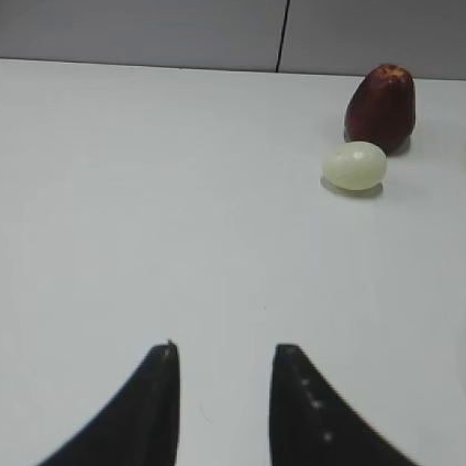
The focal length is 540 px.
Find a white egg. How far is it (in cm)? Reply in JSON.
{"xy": [356, 167], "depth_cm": 47.4}
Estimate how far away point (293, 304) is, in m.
0.404
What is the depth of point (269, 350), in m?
0.381
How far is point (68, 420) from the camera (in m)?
0.339
